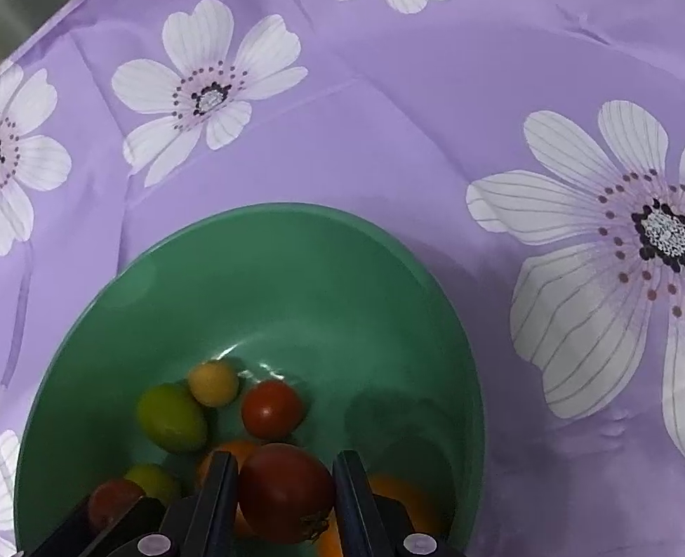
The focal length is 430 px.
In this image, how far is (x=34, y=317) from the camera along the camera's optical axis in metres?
0.351

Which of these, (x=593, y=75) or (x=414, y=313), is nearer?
(x=414, y=313)

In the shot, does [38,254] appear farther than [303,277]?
Yes

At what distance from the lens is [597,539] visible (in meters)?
0.124

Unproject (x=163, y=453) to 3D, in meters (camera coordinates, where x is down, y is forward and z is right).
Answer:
(0.092, 0.203, -0.095)

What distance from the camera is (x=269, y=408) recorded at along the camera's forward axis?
183 mm

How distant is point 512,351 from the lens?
0.606 ft

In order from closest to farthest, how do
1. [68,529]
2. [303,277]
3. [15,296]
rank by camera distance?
[68,529] < [303,277] < [15,296]

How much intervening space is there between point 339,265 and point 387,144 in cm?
15.6

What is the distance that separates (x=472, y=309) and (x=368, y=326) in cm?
5.3

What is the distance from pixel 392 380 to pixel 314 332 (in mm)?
48

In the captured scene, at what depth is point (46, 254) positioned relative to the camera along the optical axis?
16.60 inches

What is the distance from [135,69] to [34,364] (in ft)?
1.168

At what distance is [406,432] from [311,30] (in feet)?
1.501

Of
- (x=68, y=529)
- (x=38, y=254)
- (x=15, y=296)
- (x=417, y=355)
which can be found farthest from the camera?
(x=38, y=254)

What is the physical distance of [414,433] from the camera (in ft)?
0.552

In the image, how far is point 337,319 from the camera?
7.95 inches

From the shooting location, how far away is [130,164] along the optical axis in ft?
1.475

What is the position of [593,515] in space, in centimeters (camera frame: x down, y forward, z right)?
(8.6, 13.0, 10.2)

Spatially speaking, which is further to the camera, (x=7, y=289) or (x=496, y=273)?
(x=7, y=289)

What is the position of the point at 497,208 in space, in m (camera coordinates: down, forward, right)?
(-0.042, 0.236, 0.089)

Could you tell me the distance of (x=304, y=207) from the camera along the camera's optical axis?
6.62 inches

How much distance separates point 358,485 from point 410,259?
0.070 metres
